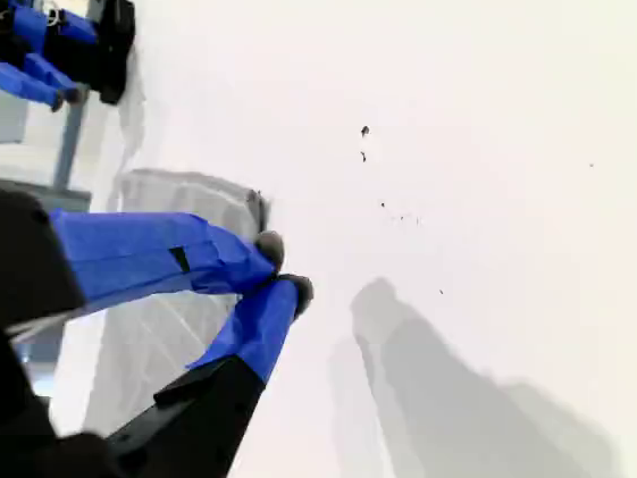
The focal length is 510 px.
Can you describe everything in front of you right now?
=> My gripper's blue-covered fingers with dark tips reach in from the left over a bright white surface. A greyish item with pale lines lies behind them, and a few dark specks and a soft grey shadow are on the surface. Another blue and black gripper is partly visible in the top left corner.
Length of the straight line joining pixel <301, 445> and the point at <189, 195>?
=> around 18 cm
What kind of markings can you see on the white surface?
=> Small scattered dark specks
What's the distance to pixel <594, 10> from the camera position?
=> around 11 cm
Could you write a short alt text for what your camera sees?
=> A gripper with blue-covered fingers above a white surface, beside a greyish item with pale lines.
